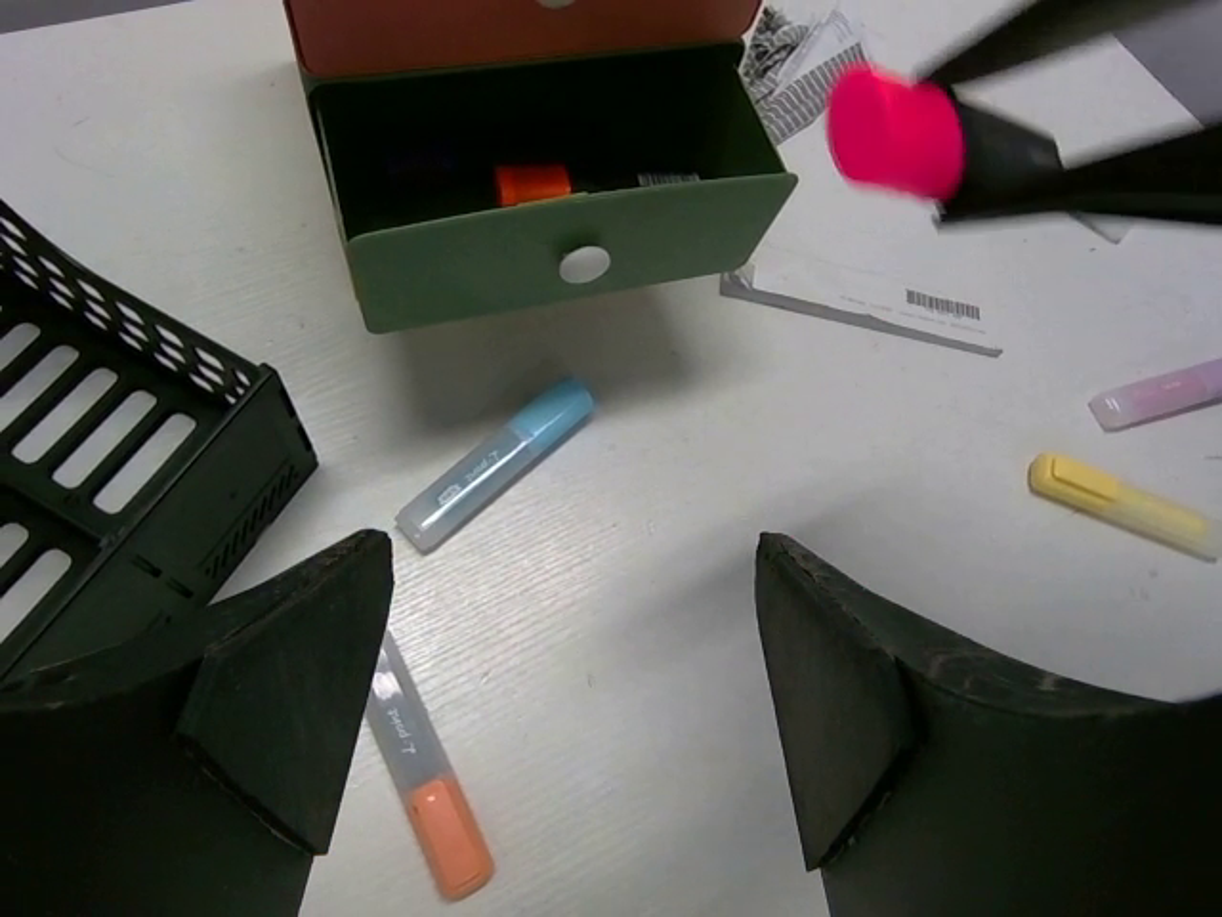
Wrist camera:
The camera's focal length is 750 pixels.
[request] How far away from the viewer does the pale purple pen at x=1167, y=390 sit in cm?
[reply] ~46.2cm
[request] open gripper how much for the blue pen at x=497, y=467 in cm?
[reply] ~2.5cm
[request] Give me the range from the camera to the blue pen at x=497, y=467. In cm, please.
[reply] ~37.3cm
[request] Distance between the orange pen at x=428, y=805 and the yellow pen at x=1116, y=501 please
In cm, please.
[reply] ~40.1cm
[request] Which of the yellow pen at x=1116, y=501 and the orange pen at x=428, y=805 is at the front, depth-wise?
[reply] the orange pen
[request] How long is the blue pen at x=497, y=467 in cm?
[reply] ~11.8cm
